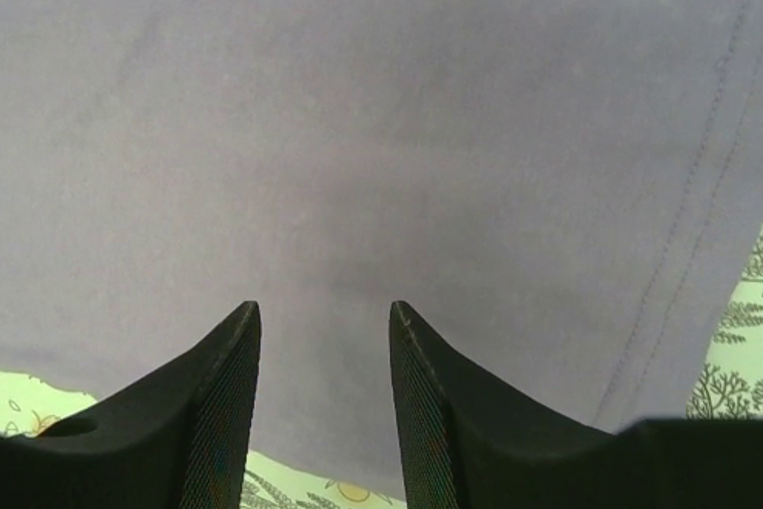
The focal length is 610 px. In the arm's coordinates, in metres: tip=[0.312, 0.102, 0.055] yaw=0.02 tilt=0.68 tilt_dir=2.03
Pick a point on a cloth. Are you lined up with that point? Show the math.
Cloth: at (148, 97)
Going straight down, the gripper lands at: (370, 262)
Gap right in the image ≈ -0.075 m
Gap up in the image ≈ 0.049 m
Image right, in the arm's axes = (cos(yaw), sin(yaw)) = (cos(0.02), sin(0.02)) = (1.000, 0.020)
Image up, in the arm's axes = (-sin(yaw), cos(yaw)) = (-0.020, 1.000)
Move = gap right × image right + gap up × image up = -0.075 × (1.000, 0.020) + 0.049 × (-0.020, 1.000) = (-0.076, 0.048) m
Goal = tip + move = (0.312, 0.102) + (-0.076, 0.048) = (0.236, 0.150) m
Length of the move = √((-0.076)² + 0.048²) = 0.090 m
Lined up (within 0.02 m)? 0.090 ≥ 0.02, so no
